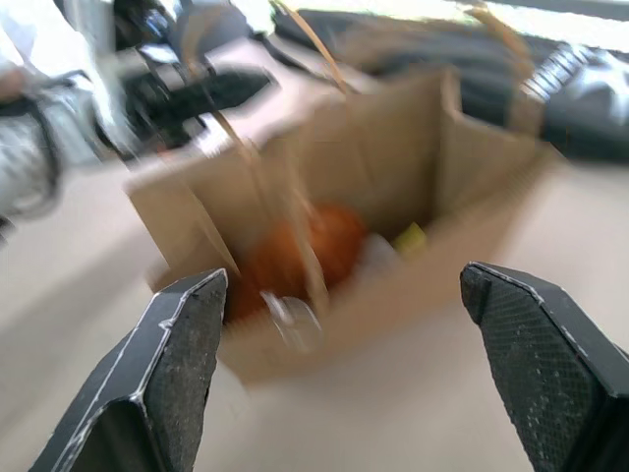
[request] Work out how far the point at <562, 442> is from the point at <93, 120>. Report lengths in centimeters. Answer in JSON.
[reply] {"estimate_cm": 32.3}
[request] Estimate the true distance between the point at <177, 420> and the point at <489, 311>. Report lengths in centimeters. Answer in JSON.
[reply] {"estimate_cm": 7.1}
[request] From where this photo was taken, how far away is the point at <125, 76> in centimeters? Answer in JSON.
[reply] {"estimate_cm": 25.4}
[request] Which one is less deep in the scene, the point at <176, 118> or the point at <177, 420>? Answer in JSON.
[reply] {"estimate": "point at <177, 420>"}
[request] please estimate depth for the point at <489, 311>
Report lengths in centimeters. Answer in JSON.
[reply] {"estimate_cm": 9.1}
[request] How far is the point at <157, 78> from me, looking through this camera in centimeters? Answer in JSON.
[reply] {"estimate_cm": 26.1}
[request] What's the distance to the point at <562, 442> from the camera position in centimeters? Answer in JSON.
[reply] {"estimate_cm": 6.5}
